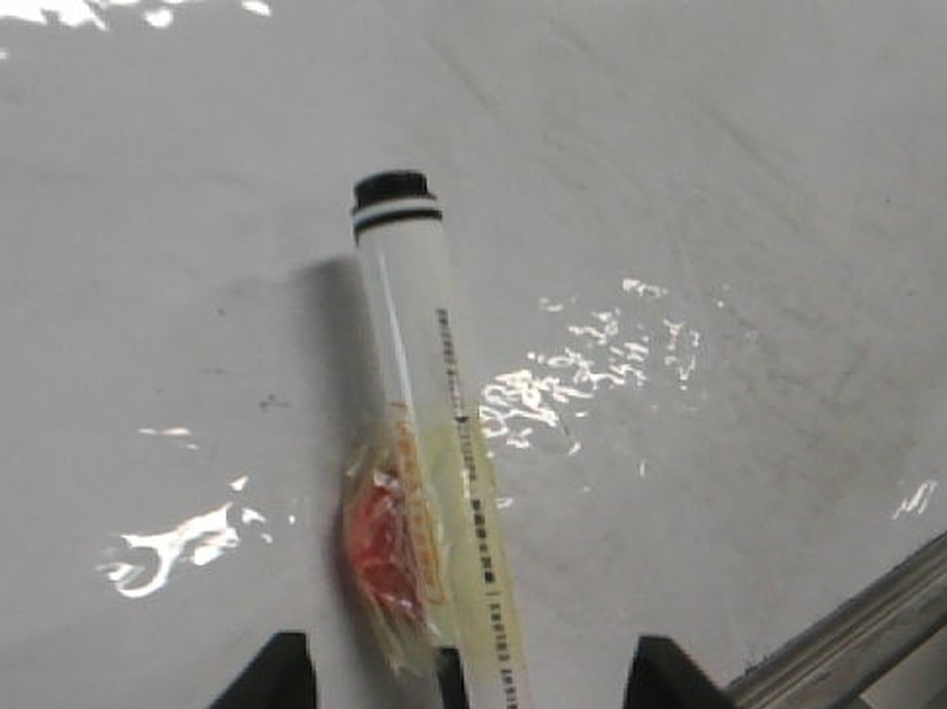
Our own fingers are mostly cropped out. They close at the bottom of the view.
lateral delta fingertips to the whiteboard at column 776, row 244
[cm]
right 8.2

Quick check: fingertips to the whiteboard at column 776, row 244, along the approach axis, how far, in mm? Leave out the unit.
159

